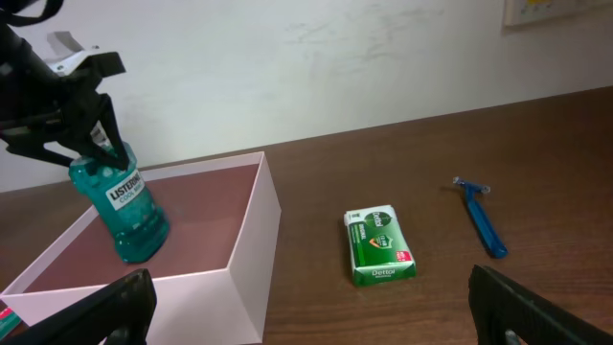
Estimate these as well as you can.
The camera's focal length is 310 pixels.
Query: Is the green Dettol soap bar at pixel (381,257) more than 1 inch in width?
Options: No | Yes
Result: Yes
